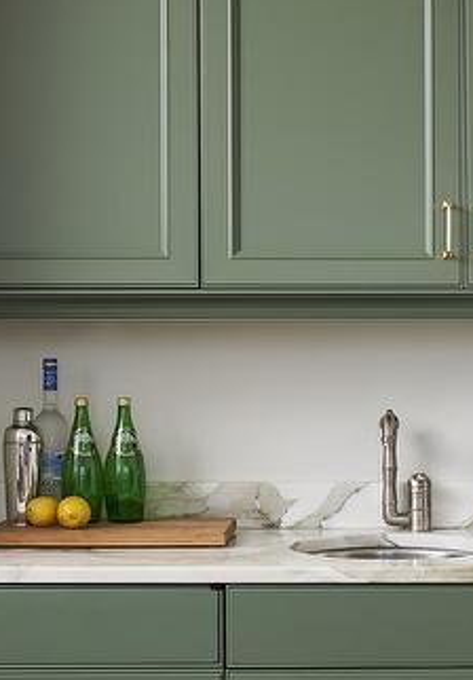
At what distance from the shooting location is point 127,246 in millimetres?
2771

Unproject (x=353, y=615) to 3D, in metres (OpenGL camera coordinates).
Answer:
(0.21, -0.49, -2.45)

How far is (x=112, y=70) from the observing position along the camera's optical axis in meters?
2.78

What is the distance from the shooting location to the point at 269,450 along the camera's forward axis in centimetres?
309

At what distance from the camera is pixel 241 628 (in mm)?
2459

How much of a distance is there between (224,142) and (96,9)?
37 centimetres

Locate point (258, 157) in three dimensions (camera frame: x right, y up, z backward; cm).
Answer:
(4, 36, -275)

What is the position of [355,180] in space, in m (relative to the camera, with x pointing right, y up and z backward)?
(0.24, 0.32, -2.74)

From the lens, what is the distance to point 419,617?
96.1 inches

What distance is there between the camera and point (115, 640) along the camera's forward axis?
97.5 inches

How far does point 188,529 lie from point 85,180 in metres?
0.72

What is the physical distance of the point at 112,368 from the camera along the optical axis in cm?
311

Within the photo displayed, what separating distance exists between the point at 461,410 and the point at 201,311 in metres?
0.66

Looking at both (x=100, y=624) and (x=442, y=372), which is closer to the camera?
(x=100, y=624)

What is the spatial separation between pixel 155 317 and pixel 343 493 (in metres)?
0.60

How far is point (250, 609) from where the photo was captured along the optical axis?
2.46m

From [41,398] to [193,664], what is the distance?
2.86ft

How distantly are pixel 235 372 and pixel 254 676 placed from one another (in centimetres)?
83

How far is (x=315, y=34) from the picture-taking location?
2.75 meters
